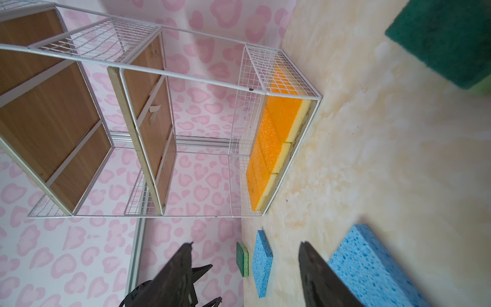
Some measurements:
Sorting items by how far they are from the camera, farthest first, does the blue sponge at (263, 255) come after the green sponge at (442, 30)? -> no
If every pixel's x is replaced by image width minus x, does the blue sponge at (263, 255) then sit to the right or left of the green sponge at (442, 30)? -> right
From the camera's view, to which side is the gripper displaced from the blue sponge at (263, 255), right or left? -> left
